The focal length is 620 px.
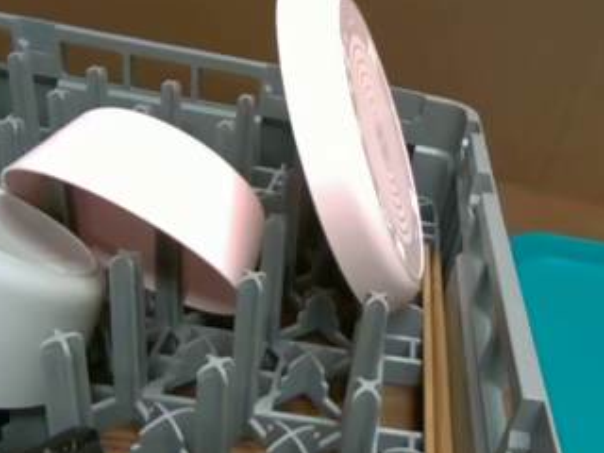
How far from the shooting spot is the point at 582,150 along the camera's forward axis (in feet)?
1.893

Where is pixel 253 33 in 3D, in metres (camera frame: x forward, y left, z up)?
(0.583, 0.042, 0.178)

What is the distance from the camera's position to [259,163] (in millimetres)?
488

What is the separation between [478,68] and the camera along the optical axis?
55.8cm

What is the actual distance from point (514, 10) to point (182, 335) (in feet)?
1.319

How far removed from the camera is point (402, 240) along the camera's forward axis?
0.981 ft

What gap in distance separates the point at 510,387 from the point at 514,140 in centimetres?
42.3

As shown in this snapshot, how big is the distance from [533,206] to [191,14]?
0.360 m

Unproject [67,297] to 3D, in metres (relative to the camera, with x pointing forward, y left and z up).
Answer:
(0.244, 0.086, -0.027)

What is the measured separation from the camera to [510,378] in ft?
0.703

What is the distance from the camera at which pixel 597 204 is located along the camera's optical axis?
22.60 inches

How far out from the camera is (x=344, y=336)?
34.3 centimetres

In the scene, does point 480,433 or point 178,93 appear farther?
point 178,93

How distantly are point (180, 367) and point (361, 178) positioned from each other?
0.132 m

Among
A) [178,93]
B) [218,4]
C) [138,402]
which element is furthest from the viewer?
[218,4]

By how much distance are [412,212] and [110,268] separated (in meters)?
0.171

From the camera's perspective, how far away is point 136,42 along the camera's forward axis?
469 millimetres

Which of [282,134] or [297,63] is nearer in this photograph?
[297,63]

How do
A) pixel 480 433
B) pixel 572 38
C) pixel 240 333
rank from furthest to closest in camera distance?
1. pixel 572 38
2. pixel 240 333
3. pixel 480 433

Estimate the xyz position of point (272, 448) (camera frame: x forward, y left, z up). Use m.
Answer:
(0.257, 0.012, -0.092)

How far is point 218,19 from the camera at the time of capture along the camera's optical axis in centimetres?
58.4

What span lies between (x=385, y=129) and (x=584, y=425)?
0.199 m

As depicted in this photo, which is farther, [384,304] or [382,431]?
[382,431]
